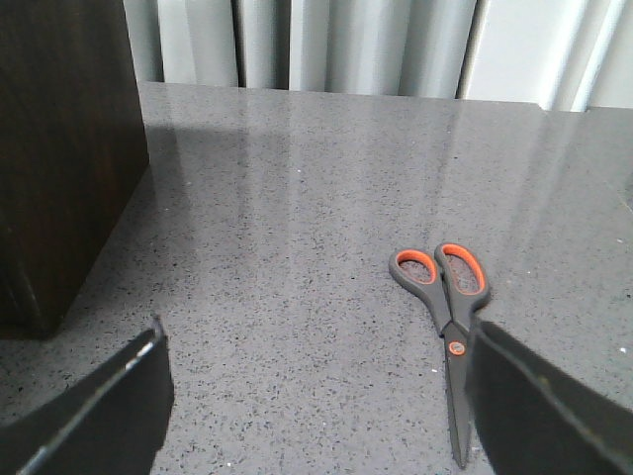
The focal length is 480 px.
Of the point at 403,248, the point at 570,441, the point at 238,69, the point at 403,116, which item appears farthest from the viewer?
the point at 238,69

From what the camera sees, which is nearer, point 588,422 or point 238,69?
point 588,422

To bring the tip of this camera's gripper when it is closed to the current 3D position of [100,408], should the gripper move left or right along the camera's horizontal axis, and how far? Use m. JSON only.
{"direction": "left", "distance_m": 0.037}

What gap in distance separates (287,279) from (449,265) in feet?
0.442

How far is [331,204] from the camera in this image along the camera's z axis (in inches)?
19.09

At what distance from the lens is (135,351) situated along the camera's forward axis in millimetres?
97

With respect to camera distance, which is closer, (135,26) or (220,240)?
(220,240)

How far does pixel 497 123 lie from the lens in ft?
2.186

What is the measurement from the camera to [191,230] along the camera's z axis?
43.7 centimetres

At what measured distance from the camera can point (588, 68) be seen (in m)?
0.676

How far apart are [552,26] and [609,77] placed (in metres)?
0.124

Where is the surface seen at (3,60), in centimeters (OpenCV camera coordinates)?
(-17.1, -9.0, 26.3)

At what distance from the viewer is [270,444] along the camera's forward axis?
0.278 meters

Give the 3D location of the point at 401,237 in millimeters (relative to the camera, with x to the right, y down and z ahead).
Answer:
(75, 9, 446)

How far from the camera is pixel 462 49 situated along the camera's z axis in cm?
70.7

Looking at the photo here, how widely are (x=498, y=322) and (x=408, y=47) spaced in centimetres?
49.5

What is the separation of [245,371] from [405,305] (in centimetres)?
13.2

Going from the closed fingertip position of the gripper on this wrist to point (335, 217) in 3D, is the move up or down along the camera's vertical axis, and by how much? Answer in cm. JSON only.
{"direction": "up", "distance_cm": 4.1}

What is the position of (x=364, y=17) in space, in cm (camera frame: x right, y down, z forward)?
(6.2, -29.4, 68.2)

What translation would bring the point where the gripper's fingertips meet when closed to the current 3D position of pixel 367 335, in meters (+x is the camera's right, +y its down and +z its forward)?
(0.033, 0.046, 0.230)

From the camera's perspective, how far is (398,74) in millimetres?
737

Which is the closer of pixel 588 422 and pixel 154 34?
pixel 588 422

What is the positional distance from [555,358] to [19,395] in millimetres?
348

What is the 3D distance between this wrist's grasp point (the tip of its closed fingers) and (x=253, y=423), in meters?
0.195

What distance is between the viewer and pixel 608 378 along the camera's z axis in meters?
0.329

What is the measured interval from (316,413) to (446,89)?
1.903 ft

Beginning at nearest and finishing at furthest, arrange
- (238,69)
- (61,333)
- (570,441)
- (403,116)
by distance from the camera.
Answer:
(570,441) → (61,333) → (403,116) → (238,69)
